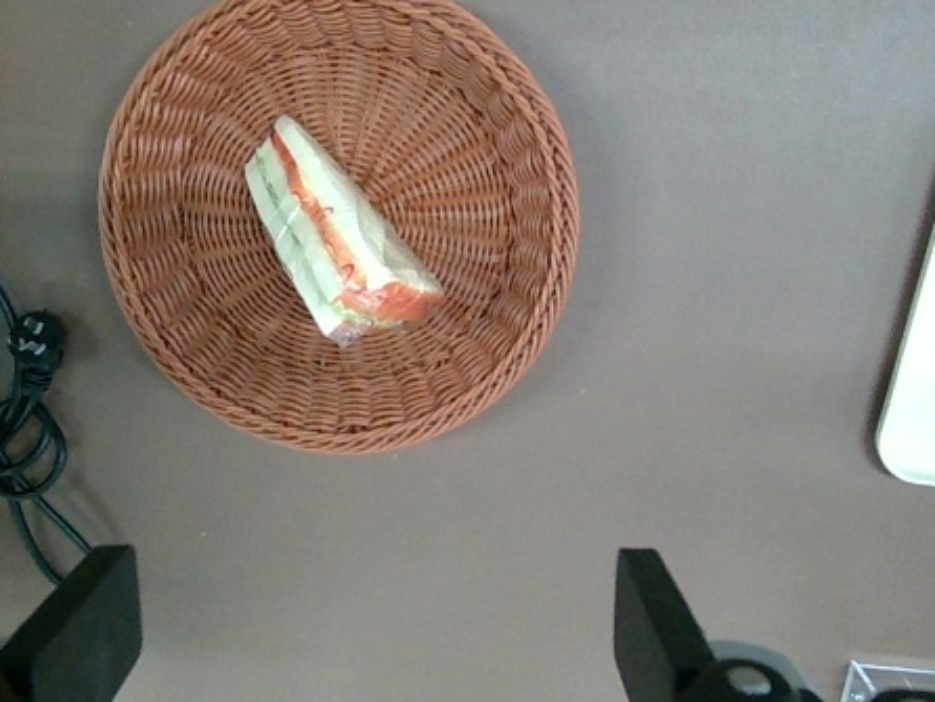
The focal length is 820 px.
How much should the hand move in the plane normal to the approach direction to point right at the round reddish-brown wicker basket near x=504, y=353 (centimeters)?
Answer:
In the gripper frame, pointing the fingers straight at the round reddish-brown wicker basket near x=504, y=353 calls for a shift of 5.2 cm to the right and 3.9 cm down.
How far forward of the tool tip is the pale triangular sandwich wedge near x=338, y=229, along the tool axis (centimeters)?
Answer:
Roughly 29.5 cm ahead of the tips.
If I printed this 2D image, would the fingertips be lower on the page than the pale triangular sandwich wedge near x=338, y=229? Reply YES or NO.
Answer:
YES.
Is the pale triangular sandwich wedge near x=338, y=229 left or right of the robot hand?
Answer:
Left, I think.
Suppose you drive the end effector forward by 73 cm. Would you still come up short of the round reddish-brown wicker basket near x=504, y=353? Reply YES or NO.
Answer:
NO.
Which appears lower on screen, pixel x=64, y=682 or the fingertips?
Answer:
Pixel x=64, y=682 is lower in the photo.
